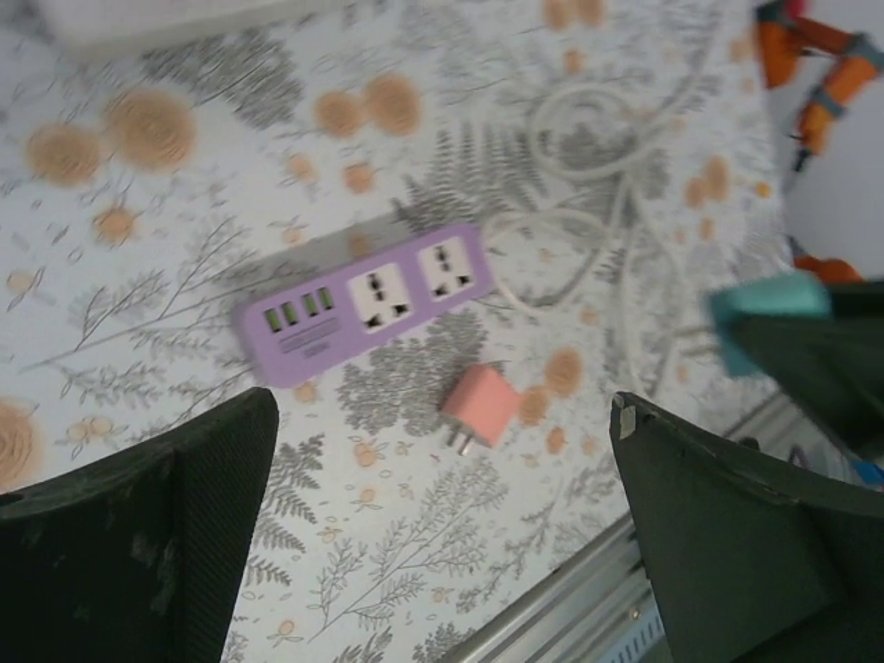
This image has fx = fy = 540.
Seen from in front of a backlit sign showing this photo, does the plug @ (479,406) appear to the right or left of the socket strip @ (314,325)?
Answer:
right
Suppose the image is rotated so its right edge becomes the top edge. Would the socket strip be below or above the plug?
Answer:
below
